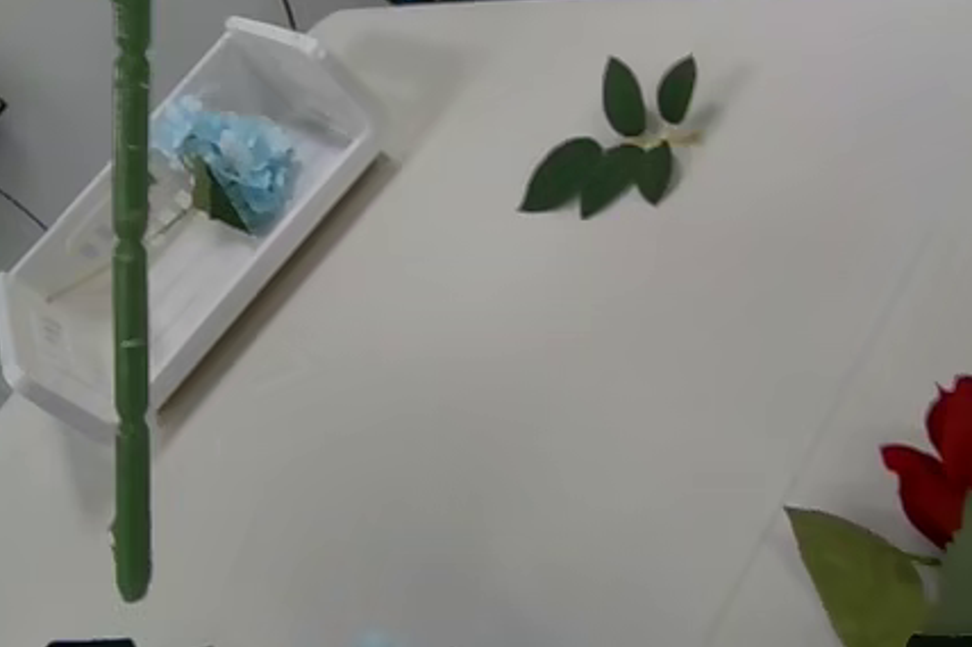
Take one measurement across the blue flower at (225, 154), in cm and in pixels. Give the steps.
Physical span: about 10.1 cm
Opposite edges: (198, 208), (244, 117)
Span in pixels = sqrt((244 - 198)^2 + (208 - 117)^2) = 102 px
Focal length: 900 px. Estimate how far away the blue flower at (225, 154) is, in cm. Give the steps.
Depth = focal length * physical span / span in pixels = 900 * 10.1 / 102 = 89.1 cm
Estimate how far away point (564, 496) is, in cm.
45.5
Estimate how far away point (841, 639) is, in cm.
33.4
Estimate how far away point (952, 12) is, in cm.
49.5
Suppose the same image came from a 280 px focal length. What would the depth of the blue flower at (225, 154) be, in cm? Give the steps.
Depth = focal length * physical span / span in pixels = 280 * 10.1 / 102 = 27.7 cm
